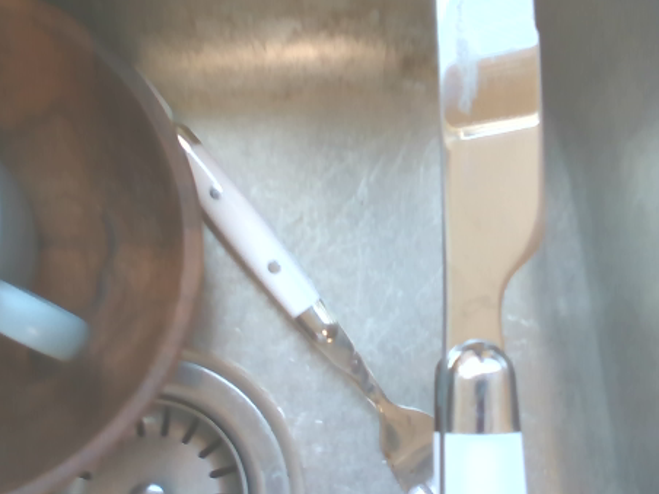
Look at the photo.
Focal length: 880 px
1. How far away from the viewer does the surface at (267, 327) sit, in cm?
About 32.8 centimeters
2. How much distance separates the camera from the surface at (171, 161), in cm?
About 28.5 centimeters
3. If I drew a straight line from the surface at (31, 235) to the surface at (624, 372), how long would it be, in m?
About 0.204 meters
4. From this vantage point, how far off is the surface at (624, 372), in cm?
About 29.4 centimeters
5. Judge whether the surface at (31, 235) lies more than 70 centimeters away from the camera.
No
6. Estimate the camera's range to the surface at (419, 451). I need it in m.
About 0.320 meters
